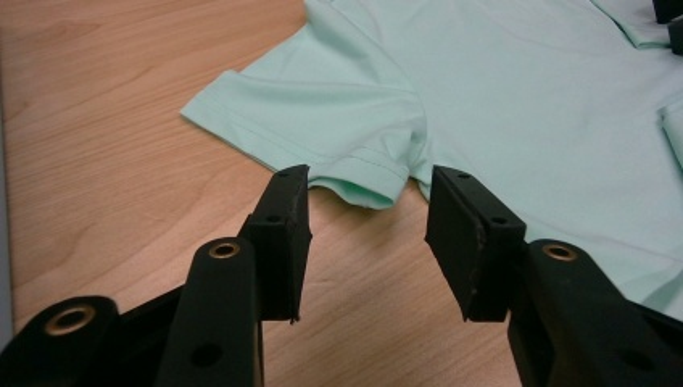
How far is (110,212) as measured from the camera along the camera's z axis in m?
0.150

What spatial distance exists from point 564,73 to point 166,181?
23.6cm

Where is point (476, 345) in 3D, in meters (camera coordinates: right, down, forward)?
(0.048, 0.054, 0.124)

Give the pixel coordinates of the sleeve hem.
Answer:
[363,189]

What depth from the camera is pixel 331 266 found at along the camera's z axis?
0.139 m

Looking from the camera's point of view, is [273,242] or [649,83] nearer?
[273,242]

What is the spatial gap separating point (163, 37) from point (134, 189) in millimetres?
120

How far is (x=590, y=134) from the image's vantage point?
0.186 meters

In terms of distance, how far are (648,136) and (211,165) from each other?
22.8 centimetres

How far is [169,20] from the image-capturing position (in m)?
0.234

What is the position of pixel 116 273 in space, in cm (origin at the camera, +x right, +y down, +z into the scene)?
(-8.7, 3.1, 13.5)

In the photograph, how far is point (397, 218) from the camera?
0.152m

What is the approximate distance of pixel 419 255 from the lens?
0.143 m

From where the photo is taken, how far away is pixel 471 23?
243 mm

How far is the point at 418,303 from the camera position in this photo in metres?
0.132

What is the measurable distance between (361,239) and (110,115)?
0.485 ft

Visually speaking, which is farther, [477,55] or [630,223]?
[477,55]

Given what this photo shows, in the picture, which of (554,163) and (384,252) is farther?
(554,163)
